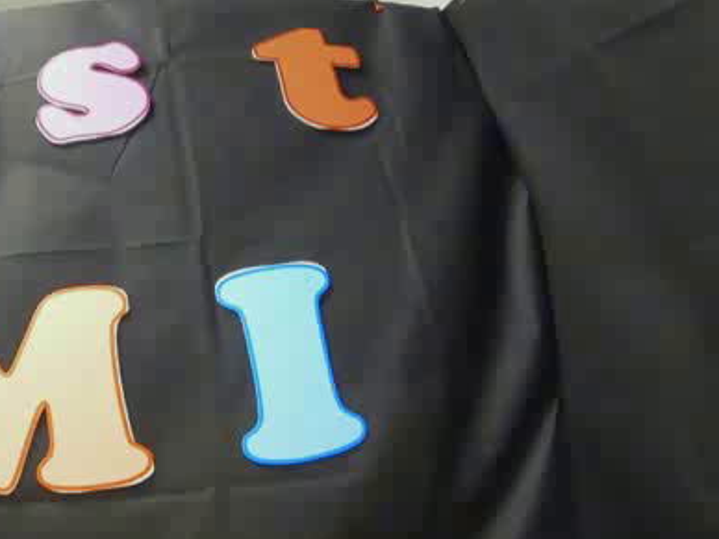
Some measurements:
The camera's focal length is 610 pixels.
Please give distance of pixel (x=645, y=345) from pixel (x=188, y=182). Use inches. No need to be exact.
28 in

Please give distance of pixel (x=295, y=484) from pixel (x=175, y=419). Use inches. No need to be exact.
7 in

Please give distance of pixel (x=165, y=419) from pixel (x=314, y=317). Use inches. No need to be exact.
10 in

